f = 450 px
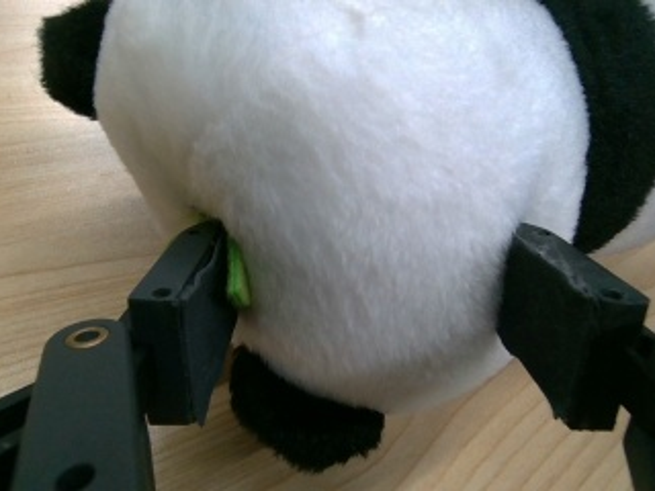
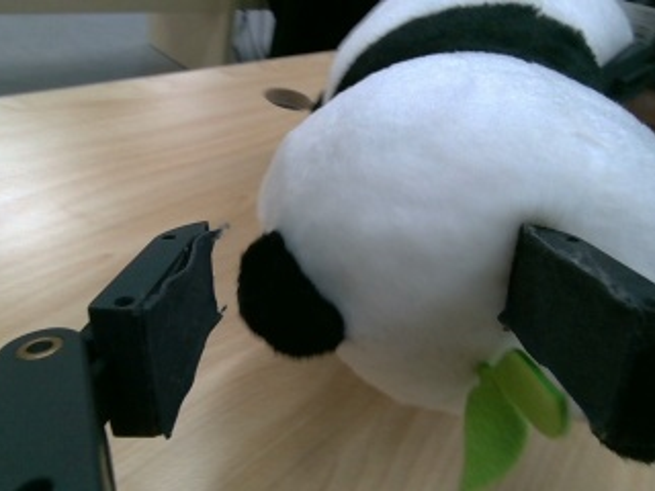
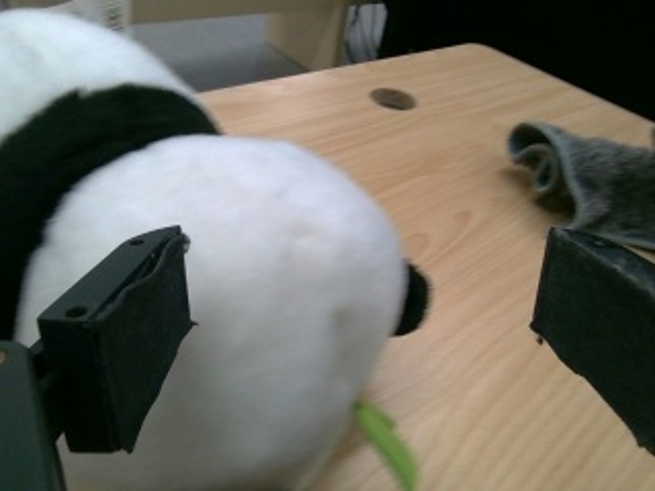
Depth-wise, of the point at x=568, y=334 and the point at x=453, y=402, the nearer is the point at x=568, y=334.
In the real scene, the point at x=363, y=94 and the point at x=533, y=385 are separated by 32.5 centimeters, point to point.
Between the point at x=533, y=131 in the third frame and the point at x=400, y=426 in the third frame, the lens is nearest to the point at x=400, y=426 in the third frame.
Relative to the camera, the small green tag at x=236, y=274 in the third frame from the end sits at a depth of 8.3 centimeters.
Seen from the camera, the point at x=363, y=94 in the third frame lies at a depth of 45.3 centimeters.
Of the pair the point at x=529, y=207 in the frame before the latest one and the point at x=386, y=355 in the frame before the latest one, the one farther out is the point at x=386, y=355 in the frame before the latest one.
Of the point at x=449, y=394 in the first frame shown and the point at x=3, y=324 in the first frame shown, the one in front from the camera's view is the point at x=449, y=394 in the first frame shown.
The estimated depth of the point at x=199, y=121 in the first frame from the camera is 7.9 centimeters.
